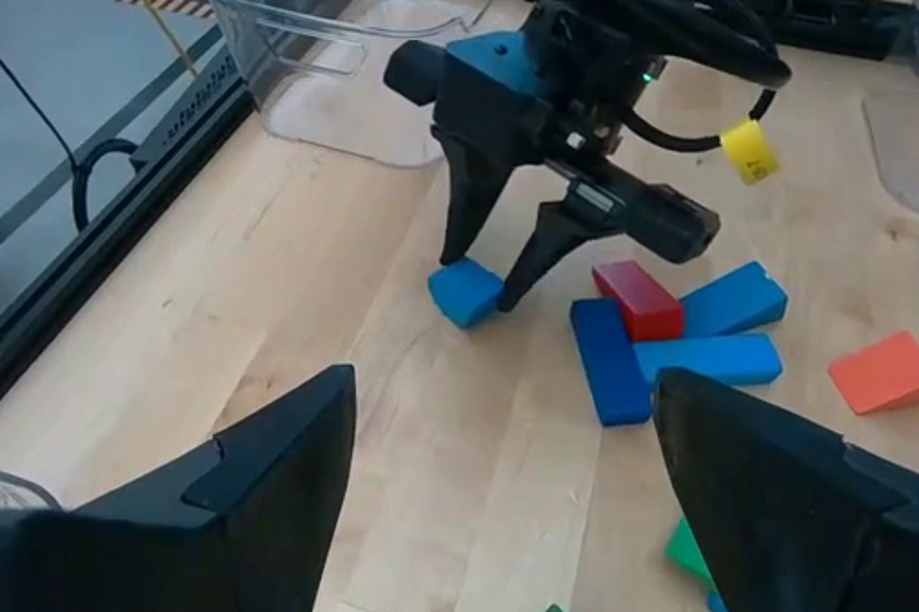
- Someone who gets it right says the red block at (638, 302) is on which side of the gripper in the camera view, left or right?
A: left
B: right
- B
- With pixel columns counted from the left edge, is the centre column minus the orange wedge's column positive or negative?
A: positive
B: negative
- B
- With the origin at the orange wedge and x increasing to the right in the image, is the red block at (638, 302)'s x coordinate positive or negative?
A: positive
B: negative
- B
